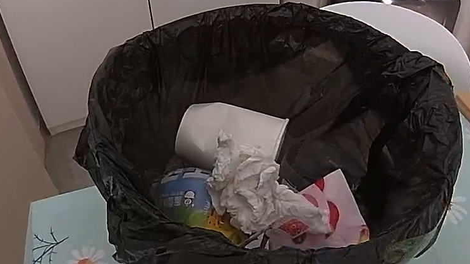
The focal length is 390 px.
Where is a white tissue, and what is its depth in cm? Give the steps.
Location: (243, 187)
Edges: (239, 228), (278, 175)
Size in the image = √((278 - 239)² + (228 - 175)²) = 66 px
Real size ≈ 5.0 cm
Distance = focal length × real size / size in the image = 390 × 5.0 / 66 = 29.5 cm
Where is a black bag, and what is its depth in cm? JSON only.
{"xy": [369, 107], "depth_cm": 29.9}
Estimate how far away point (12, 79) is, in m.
1.20
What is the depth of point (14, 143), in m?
0.99
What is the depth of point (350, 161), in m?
0.36
